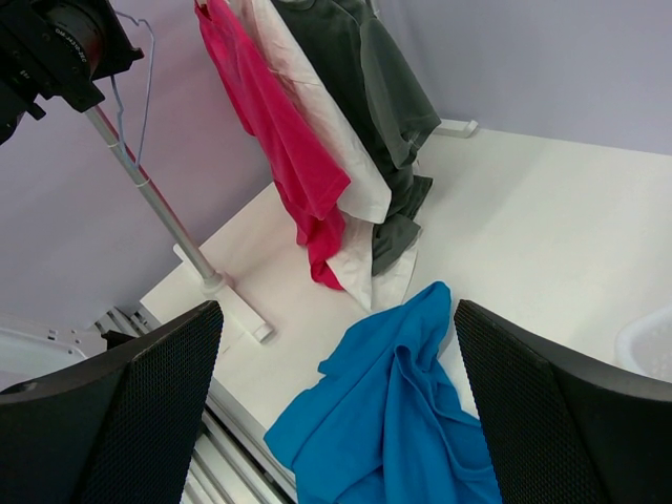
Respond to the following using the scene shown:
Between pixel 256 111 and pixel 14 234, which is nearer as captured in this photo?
pixel 256 111

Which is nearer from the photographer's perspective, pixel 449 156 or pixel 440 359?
pixel 440 359

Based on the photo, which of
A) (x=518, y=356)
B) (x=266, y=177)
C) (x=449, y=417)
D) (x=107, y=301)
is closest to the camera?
(x=518, y=356)

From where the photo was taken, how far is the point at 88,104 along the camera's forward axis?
1.149ft

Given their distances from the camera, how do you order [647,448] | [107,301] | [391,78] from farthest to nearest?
[107,301] → [391,78] → [647,448]

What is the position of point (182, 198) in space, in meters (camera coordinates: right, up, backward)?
(-0.335, 0.122, -0.868)

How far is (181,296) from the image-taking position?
2.614 feet

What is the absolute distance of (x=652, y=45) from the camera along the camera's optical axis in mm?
553

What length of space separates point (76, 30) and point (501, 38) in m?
0.62

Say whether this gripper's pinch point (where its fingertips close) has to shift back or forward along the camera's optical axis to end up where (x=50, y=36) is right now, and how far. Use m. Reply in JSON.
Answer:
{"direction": "forward", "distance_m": 0.163}

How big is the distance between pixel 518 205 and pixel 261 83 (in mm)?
452

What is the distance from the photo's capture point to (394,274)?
0.65m

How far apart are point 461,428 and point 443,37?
2.182ft

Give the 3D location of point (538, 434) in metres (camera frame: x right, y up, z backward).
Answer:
(0.043, -0.038, -0.088)

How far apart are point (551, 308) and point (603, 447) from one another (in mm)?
526

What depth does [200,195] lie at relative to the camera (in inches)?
35.26

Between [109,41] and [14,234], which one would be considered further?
[14,234]

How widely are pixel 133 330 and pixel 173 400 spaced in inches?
30.38

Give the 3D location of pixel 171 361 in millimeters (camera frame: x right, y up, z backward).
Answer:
(-44, -27, -106)

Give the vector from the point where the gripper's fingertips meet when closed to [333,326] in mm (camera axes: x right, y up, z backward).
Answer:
(-9, -87, -482)

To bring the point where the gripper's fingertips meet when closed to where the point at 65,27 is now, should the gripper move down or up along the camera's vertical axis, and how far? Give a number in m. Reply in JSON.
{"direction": "up", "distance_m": 0.199}

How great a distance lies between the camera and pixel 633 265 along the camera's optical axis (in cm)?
53.6

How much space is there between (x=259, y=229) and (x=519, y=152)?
20.72 inches

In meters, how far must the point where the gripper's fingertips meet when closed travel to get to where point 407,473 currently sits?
0.35

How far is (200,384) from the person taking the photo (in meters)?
0.13

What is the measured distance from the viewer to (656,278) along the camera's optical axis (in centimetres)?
51.4

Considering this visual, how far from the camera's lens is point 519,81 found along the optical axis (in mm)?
715
